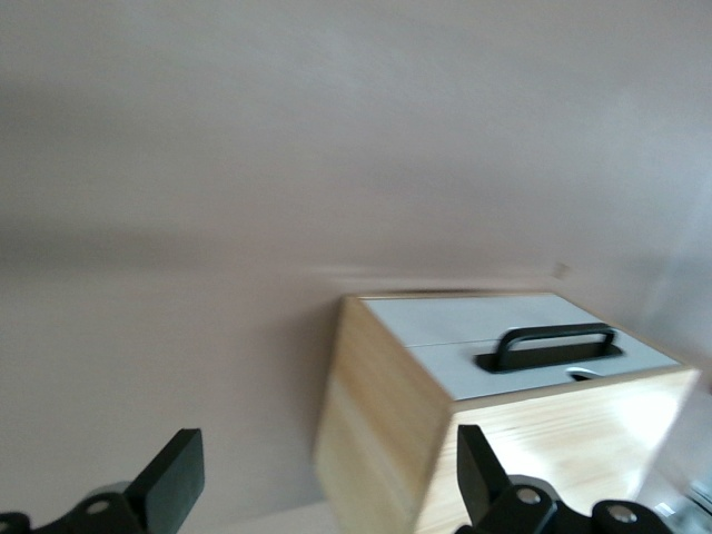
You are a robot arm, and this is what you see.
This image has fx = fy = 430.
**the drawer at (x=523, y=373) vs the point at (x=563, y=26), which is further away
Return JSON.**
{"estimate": "point at (x=563, y=26)"}

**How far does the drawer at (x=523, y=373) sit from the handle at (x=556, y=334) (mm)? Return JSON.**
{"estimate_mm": 54}

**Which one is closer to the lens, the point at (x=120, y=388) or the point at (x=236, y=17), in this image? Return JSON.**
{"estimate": "point at (x=236, y=17)"}

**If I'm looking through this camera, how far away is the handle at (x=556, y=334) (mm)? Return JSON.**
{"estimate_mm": 405}

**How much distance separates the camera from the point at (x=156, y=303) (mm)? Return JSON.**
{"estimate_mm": 398}

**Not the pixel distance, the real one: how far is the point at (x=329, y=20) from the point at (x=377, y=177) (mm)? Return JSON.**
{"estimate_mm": 146}

